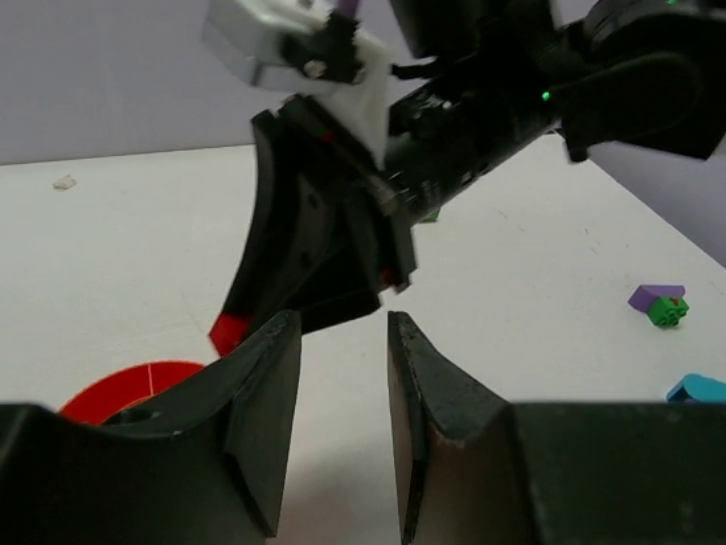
Can you tell if the spot at (534,46) is closer to the camera than the spot at (5,339)? yes
Can you tell if the spot at (70,90) is closer to the camera than the spot at (569,251)? yes
camera to the spot at (77,203) distance pls 605 mm
Distance of the spot at (511,270) relative to the spot at (528,287)? 32 mm
In three-dimensional space, how far apart are the spot at (70,90) and the spot at (569,251)? 665 mm
